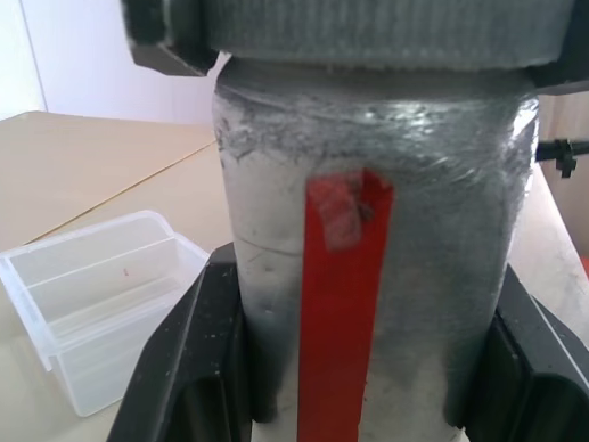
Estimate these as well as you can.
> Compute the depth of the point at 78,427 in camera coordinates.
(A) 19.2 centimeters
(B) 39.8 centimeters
A
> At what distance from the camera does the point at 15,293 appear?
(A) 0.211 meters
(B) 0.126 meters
A
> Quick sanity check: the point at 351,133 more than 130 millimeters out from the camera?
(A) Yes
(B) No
B
